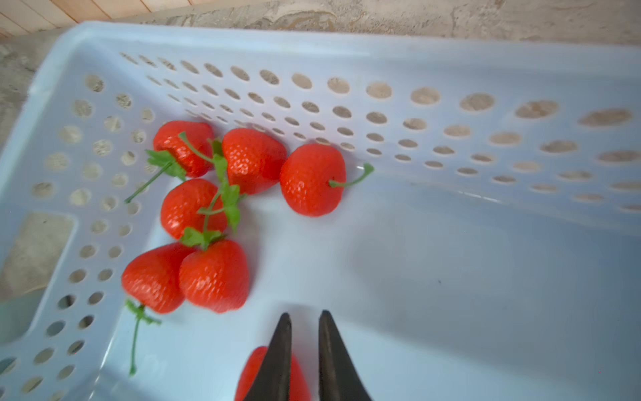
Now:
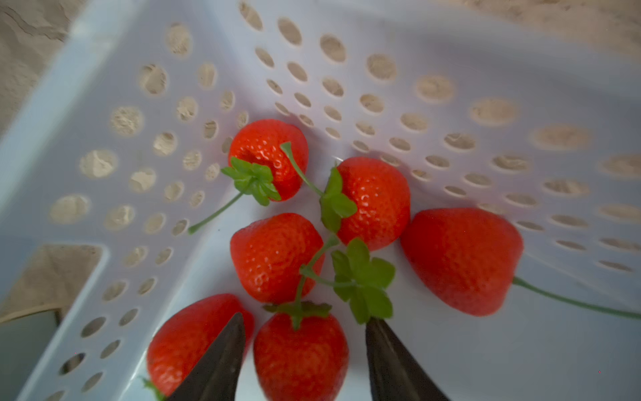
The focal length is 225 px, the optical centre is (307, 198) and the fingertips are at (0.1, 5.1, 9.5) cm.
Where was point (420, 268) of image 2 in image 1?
[284, 195]
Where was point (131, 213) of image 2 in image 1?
[89, 195]
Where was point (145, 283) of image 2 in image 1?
[113, 248]
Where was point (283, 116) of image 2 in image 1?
[194, 117]
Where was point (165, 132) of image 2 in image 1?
[101, 140]
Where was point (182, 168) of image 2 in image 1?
[122, 164]
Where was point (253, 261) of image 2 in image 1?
[169, 214]
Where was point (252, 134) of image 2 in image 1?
[163, 132]
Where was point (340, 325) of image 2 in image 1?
[237, 244]
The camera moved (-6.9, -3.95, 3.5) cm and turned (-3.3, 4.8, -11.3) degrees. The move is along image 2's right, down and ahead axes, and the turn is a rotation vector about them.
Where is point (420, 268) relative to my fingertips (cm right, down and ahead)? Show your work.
In image 1: (284, 195)
Lens distortion: small
Without the rotation = (284, 195) rotated by (3.3, -4.8, 11.3) degrees = (267, 176)
Disparity in x = 267 - 420 = -153 px
Pixels from centre = 267 - 307 = -40 px
Depth = (focal length × move right - pixels from centre × move ahead) / disparity = (225 × (-6.9) - (-40) × 3.5) / (-153) = (-1552.5 - (-140)) / (-153) = -1412.5 / (-153) = 9.2 cm
Right of the camera ≈ 4.7 cm
Down from the camera ≈ 2.7 cm
From the fingertips = (right, down, depth) - fingertips = (4.7, 2.7, 9.2) - (0.1, 5.1, 9.5) = (4.6, -2.4, -0.3) cm
Between the fingers? no
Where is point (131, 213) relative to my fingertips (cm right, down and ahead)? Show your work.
In image 1: (89, 195)
Lens distortion: small
Without the rotation = (89, 195) rotated by (3.3, -4.8, 11.3) degrees = (54, 132)
Disparity in y = 132 - 213 = -81 px
Pixels from centre = 132 - 198 = -66 px
Depth = (focal length × move down - pixels from centre × move ahead) / disparity = (225 × (-3.95) - (-66) × 3.5) / (-81) = (-888.75 - (-231)) / (-81) = -657.75 / (-81) = 8.1 cm
Right of the camera = (x - centre x) × depth / focal length = (131 - 307) × 8.1 / 225 = -6.3 cm
Down from the camera = (y - centre y) × depth / focal length = (213 - 198) × 8.1 / 225 = 0.5 cm
From the fingertips = (right, down, depth) - fingertips = (-6.3, 0.5, 8.1) - (0.1, 5.1, 9.5) = (-6.4, -4.6, -1.4) cm
Between the fingers? no
